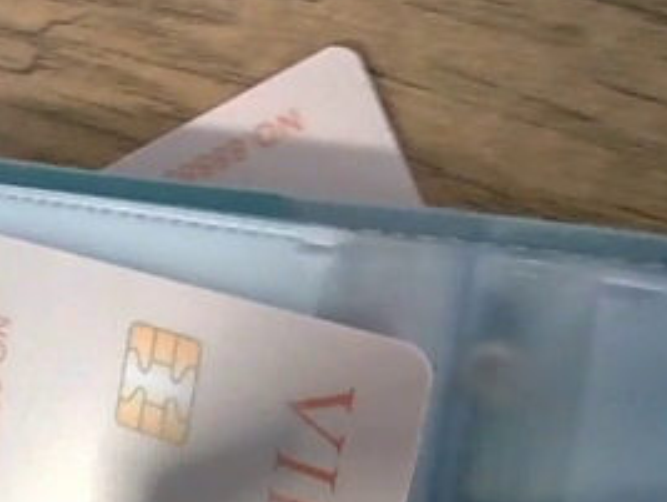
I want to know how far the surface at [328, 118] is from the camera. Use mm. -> 108 millimetres
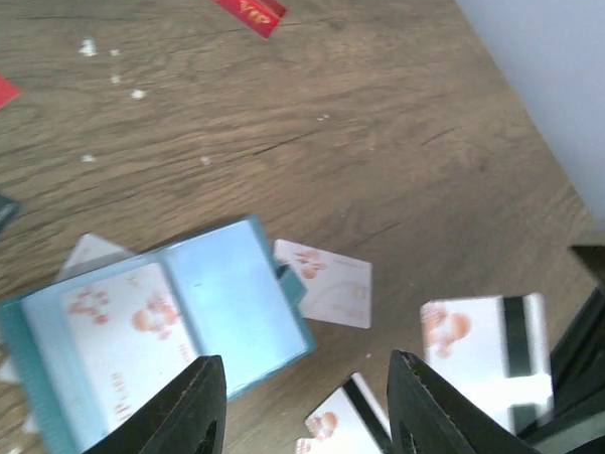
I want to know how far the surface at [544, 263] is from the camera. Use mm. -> 439 millimetres
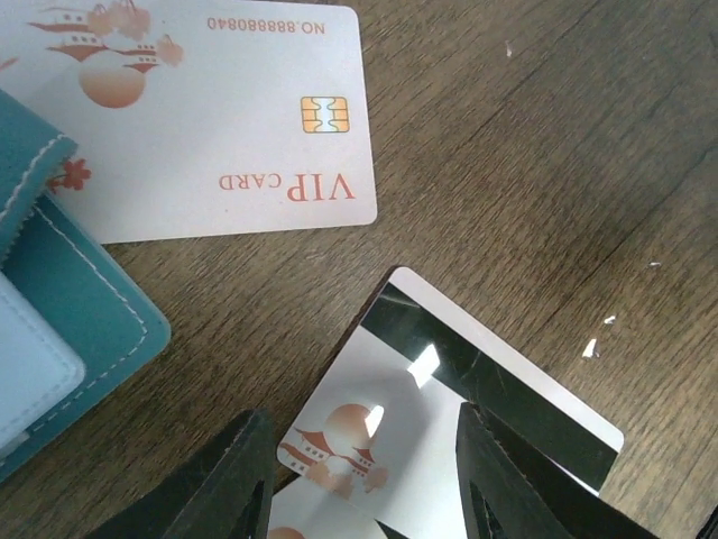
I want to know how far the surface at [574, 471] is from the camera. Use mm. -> 122 millimetres
